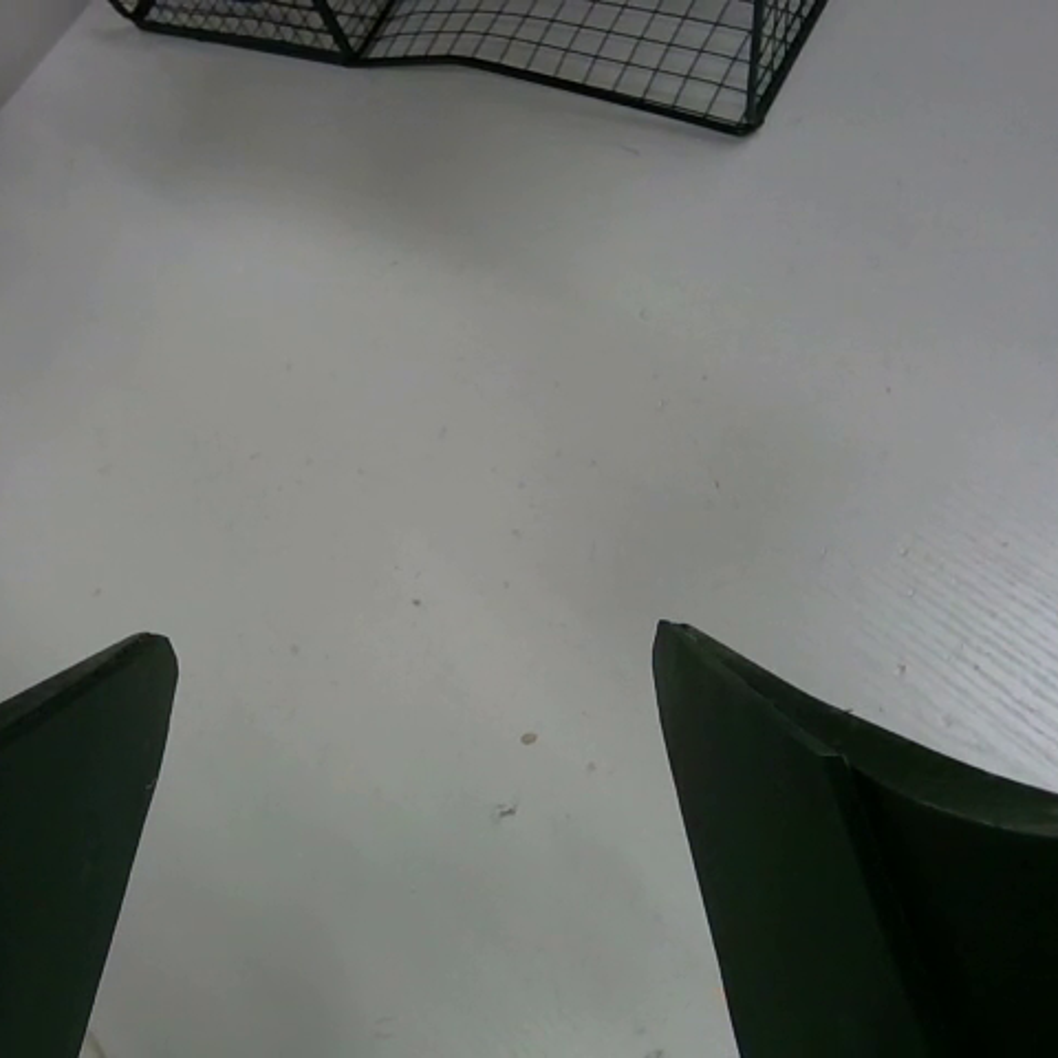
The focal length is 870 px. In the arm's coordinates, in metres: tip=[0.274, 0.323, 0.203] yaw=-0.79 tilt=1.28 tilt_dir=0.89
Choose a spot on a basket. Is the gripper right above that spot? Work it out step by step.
Basket: pixel (691, 60)
Where the gripper would land: (610, 771)
Offset right in the picture ≈ 0.064 m
Offset up in the picture ≈ 0.294 m
Picture right, in the arm's axes = (cos(yaw), sin(yaw)) = (cos(-0.79), sin(-0.79)) = (0.704, -0.710)
Picture up, in the arm's axes = (-sin(yaw), cos(yaw)) = (0.710, 0.704)
Move = offset right × picture right + offset up × picture up = 0.064 × (0.704, -0.710) + 0.294 × (0.710, 0.704) = (0.254, 0.162) m
Target = tip + move = (0.274, 0.323) + (0.254, 0.162) = (0.528, 0.485) m
Distance to move = √(0.254² + 0.162²) = 0.301 m
Lined up (within 0.02 m)? 0.301 ≥ 0.02, so no
